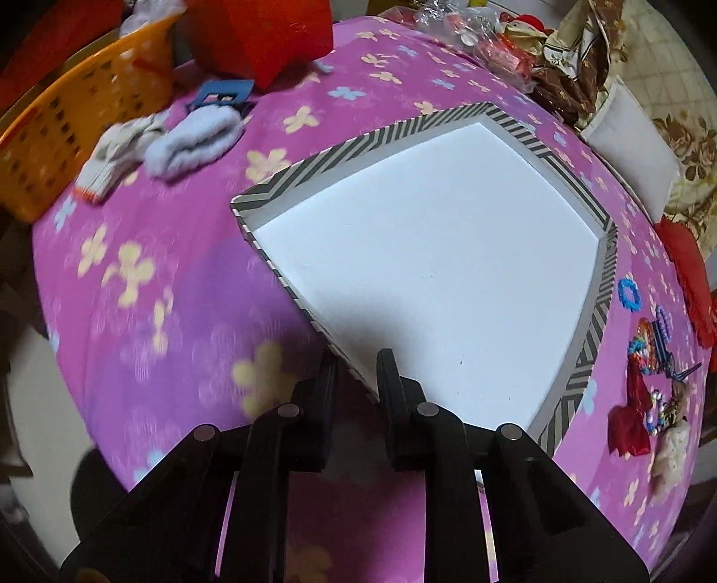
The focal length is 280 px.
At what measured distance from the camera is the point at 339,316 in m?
0.157

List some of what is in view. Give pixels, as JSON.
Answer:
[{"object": "striped box", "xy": [601, 323]}]

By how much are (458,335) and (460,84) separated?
0.452m

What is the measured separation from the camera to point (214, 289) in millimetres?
151

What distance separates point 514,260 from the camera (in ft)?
0.634

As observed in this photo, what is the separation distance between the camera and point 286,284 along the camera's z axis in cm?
14.5

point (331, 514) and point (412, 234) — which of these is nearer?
point (331, 514)

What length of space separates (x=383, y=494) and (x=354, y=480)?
1.9cm

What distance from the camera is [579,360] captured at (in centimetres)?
15.1

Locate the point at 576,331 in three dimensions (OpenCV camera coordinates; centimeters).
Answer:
(18.8, 3.3, 17.7)

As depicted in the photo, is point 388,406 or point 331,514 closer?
point 388,406

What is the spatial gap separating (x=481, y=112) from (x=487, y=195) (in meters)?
0.142

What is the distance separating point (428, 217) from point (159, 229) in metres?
0.200

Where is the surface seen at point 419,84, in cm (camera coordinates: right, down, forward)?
(9.7, -31.0, 31.5)

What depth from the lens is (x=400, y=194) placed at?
20.0cm

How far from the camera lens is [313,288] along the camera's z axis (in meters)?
0.162

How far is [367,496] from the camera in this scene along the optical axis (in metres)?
0.119

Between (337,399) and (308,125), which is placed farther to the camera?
(308,125)
